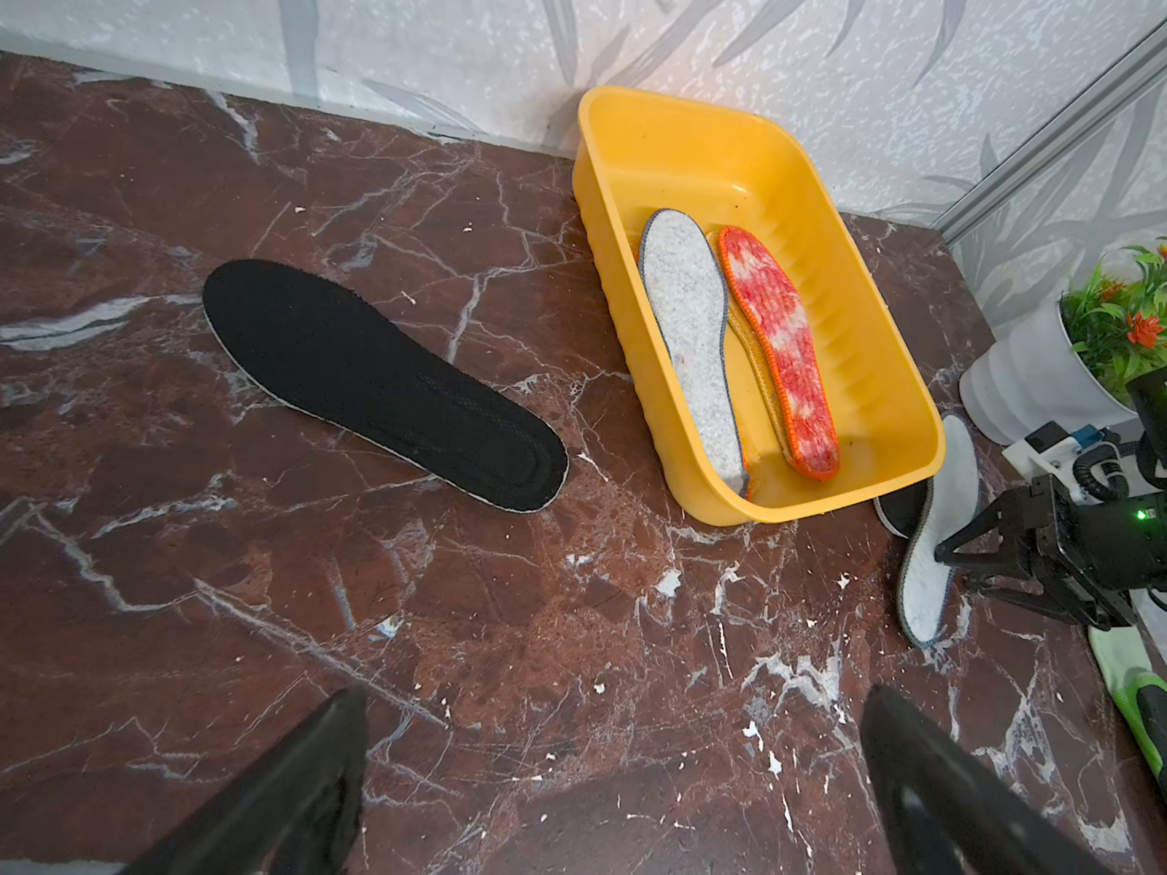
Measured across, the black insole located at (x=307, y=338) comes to seven centimetres.
